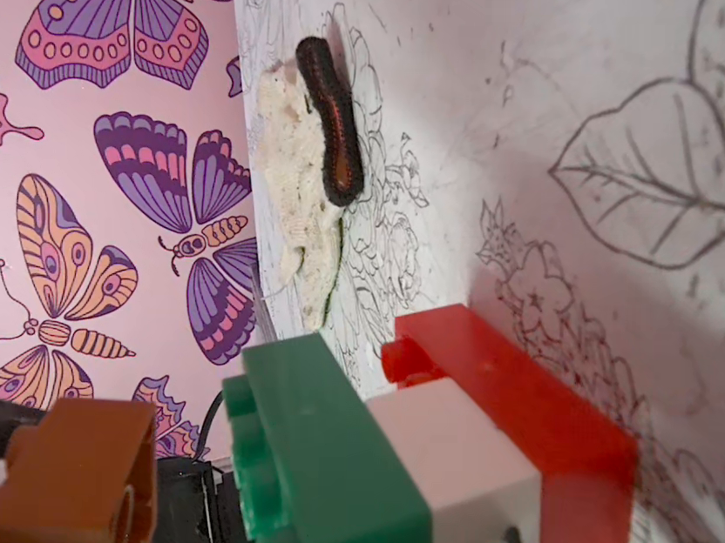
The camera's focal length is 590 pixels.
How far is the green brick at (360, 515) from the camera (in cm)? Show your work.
Real size ≈ 2.6 cm
Edge pixels: (252, 540), (424, 502)
Apparent size = √((424 - 252)² + (540 - 502)²) = 176 px
Distance from the camera = focal length · real size / apparent size = 590 · 2.6 / 176 = 8.7 cm
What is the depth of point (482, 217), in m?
0.14
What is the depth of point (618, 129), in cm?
9.3
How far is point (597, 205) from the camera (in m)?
0.10
